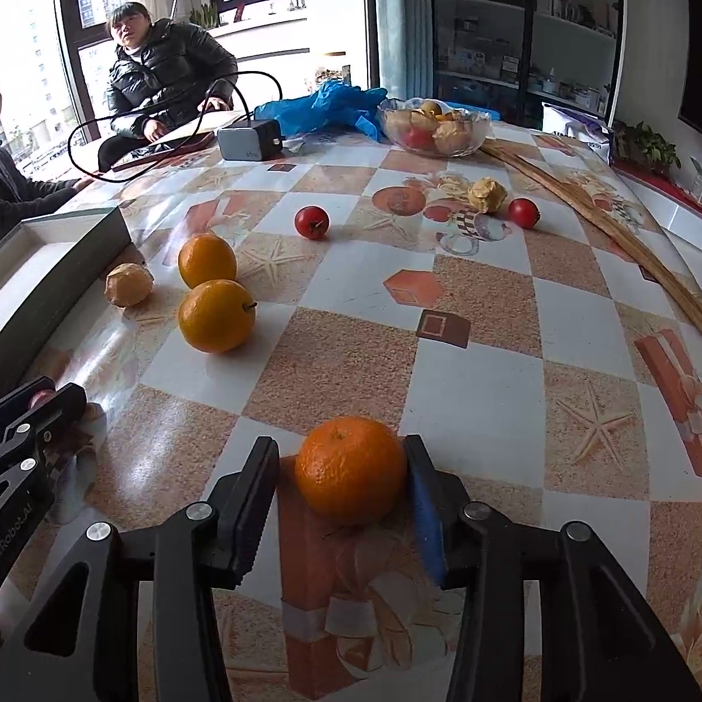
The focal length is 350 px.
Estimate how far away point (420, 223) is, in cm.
22.7
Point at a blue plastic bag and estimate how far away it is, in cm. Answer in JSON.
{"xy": [336, 103], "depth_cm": 34.9}
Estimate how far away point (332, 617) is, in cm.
9.1
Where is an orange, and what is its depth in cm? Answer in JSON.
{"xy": [352, 462], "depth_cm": 9.8}
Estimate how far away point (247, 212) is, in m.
0.249
